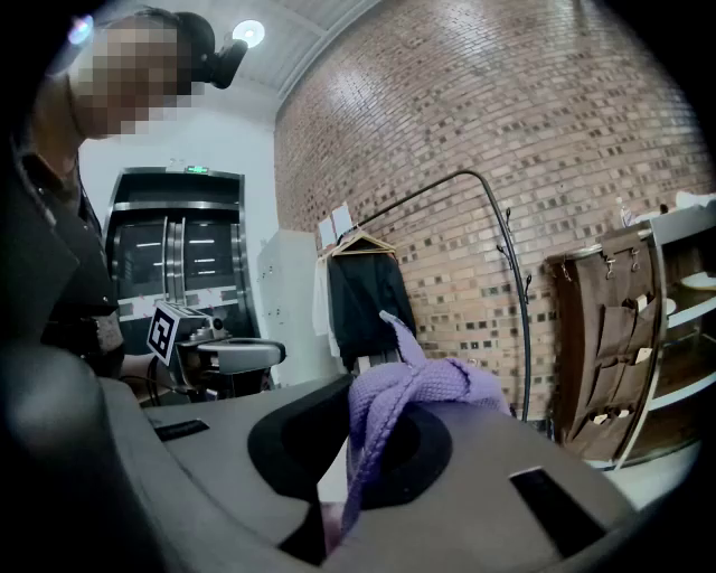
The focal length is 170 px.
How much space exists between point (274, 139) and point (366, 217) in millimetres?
3153

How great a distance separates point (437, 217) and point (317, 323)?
3.352 feet

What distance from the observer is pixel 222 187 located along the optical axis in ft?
6.274

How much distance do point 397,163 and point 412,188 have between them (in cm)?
24.5

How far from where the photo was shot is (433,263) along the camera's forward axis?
1002 millimetres

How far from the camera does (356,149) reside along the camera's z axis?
1.273 metres

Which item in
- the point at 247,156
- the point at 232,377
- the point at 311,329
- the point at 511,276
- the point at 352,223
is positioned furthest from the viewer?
the point at 247,156

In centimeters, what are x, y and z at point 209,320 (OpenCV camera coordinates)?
(-20.9, 4.6, 19.0)

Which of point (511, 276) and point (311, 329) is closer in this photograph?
point (511, 276)

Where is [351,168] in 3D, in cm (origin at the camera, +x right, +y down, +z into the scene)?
(-6.0, -107.6, 133.8)

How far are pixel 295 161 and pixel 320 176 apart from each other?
0.789 m

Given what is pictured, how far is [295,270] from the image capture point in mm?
1592

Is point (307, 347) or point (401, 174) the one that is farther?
point (307, 347)

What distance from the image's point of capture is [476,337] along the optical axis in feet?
2.840

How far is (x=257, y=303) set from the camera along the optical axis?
6.835ft

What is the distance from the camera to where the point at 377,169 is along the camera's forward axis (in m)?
1.168

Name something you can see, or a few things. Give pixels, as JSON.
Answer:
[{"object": "lilac strap", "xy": [420, 386]}]

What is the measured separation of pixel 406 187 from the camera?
1043mm
